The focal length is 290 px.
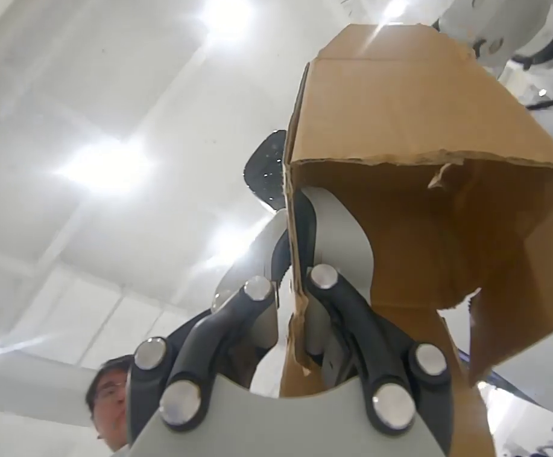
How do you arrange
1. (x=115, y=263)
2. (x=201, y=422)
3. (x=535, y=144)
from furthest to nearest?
(x=115, y=263)
(x=535, y=144)
(x=201, y=422)

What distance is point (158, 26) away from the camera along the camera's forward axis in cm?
299.5

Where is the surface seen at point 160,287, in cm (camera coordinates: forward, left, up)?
(434.6, 166.1, -86.5)

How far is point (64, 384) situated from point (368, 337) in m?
5.955

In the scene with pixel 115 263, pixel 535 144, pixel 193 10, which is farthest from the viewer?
pixel 115 263

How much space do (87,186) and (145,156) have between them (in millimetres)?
806

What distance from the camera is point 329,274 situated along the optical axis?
3.39 inches

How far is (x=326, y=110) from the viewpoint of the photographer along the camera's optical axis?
98 millimetres

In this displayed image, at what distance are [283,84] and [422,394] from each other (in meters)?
4.056

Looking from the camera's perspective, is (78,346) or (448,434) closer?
(448,434)

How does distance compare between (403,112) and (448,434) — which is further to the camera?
(403,112)

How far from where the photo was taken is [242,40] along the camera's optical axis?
329.6 centimetres

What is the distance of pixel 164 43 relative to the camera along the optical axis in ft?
10.106

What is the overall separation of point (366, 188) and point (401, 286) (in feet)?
0.209

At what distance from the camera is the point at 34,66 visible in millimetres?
2789

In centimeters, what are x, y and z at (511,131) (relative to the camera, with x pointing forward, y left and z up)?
(8.3, -7.3, 3.0)

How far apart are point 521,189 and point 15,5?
4.197 metres

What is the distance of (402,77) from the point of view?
10.8 cm

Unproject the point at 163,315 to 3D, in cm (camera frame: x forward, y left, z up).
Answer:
(458.4, 170.2, -134.9)

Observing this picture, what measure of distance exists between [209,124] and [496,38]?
12.238 ft

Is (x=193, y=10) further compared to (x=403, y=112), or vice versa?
(x=193, y=10)

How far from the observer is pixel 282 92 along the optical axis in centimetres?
368.2

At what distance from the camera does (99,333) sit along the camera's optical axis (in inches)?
174.90
